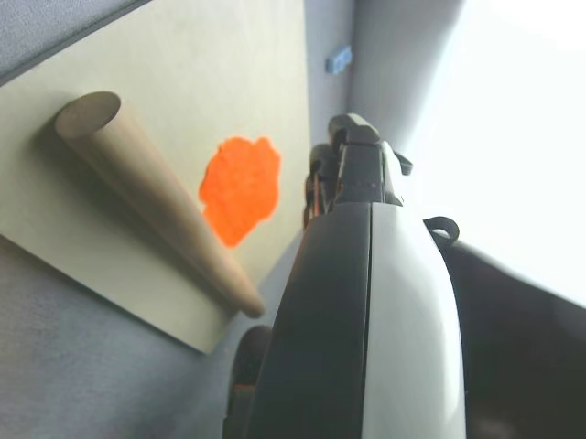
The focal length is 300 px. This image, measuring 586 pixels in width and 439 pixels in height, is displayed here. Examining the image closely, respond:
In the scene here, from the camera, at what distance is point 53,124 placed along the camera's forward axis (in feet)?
0.370

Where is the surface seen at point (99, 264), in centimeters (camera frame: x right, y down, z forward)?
(-11.2, 1.6, 15.8)

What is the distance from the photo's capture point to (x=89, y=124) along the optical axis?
4.24 inches

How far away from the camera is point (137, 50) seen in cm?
12.8

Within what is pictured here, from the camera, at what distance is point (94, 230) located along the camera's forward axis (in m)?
0.147

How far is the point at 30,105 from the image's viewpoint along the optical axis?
0.104 meters

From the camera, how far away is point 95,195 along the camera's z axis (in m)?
0.139

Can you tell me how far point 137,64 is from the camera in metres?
0.131

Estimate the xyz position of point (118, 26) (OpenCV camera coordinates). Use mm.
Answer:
(-77, -83, 118)

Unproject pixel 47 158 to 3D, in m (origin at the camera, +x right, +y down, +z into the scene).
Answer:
(-0.104, -0.029, 0.116)

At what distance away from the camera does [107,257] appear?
0.523 feet

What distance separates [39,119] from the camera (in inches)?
4.27
